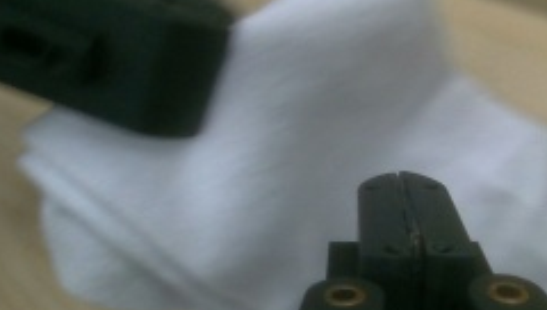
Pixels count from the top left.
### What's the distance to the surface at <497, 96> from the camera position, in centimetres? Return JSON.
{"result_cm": 14.8}

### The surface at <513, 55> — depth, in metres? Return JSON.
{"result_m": 0.152}

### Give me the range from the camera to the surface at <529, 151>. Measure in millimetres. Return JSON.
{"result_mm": 136}

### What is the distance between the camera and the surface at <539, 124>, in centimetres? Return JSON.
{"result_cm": 14.0}

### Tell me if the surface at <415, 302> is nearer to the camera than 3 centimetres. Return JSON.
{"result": false}

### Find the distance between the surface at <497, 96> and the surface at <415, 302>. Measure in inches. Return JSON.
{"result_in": 4.0}

